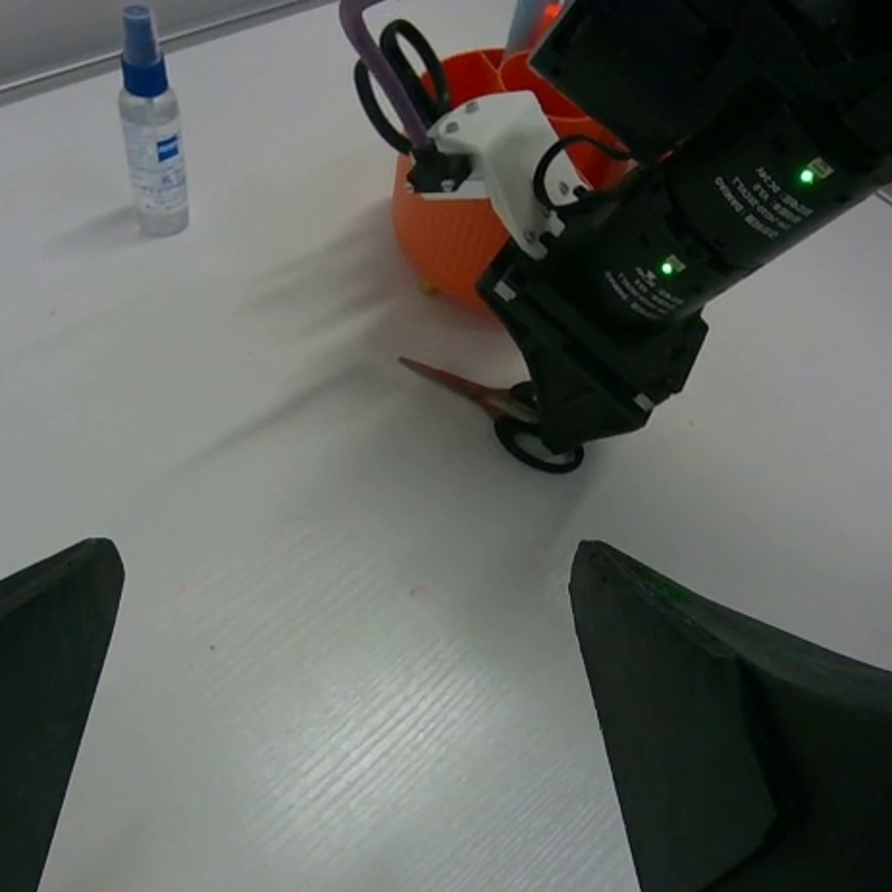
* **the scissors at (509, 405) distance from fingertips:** 0.288 meters
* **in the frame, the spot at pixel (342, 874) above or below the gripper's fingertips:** below
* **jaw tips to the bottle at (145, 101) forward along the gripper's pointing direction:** 0.313 meters
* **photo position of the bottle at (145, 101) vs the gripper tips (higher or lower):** higher
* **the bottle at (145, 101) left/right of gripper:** left
